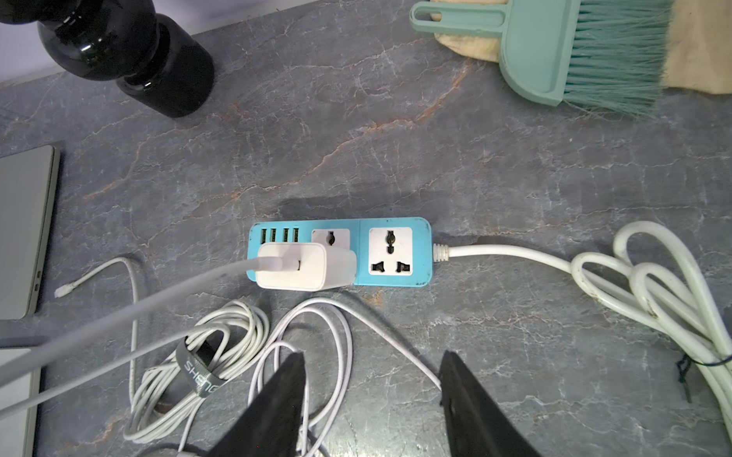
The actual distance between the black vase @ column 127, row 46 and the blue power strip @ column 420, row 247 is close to 12.2 in.
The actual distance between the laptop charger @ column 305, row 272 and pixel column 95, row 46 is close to 10.7 in.
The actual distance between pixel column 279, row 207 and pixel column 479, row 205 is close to 7.4 in.
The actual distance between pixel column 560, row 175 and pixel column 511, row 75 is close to 3.3 in.
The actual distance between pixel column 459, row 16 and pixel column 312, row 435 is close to 14.0 in.
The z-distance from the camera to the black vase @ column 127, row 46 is 9.3 in.
